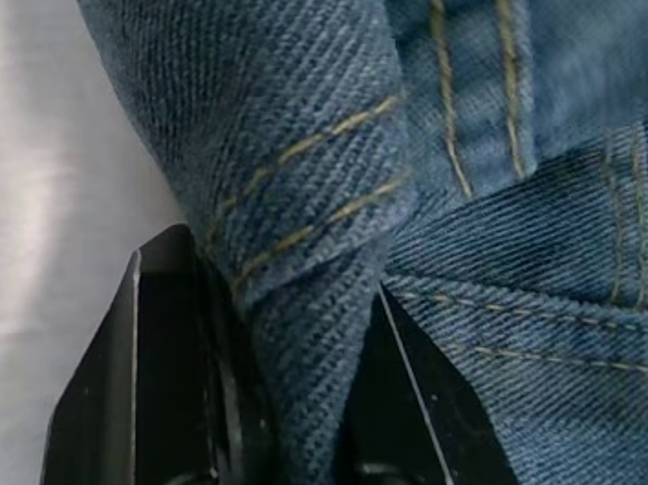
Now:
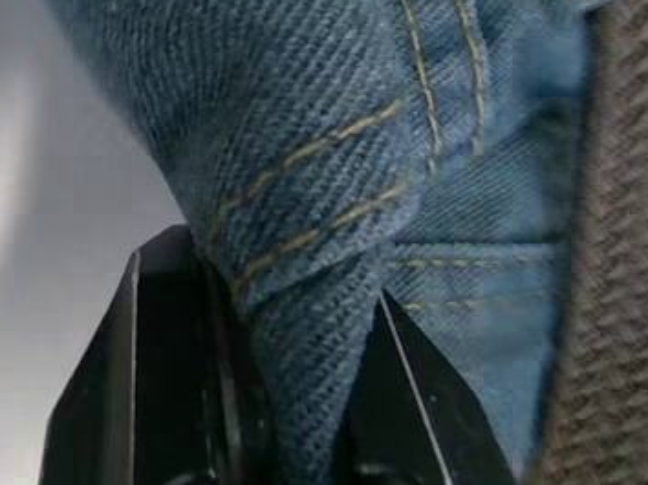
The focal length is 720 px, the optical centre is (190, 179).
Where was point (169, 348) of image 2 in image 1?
on the gripper
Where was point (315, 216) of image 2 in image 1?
moved
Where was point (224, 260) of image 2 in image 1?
on the gripper
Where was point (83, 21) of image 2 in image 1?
on the gripper
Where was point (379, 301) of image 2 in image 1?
on the gripper
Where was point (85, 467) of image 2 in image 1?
on the gripper
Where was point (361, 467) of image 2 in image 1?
on the gripper
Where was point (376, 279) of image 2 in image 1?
on the gripper
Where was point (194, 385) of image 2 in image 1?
on the gripper
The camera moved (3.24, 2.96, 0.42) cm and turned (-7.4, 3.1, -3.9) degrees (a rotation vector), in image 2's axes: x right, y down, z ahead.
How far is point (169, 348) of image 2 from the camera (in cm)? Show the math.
Same point in image 1: it moves with the camera, so can't triangulate
Estimated depth ≈ 6.2 cm
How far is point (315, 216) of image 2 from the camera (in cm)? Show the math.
Same point in image 1: it moved, so can't triangulate
Estimated depth ≈ 6.1 cm
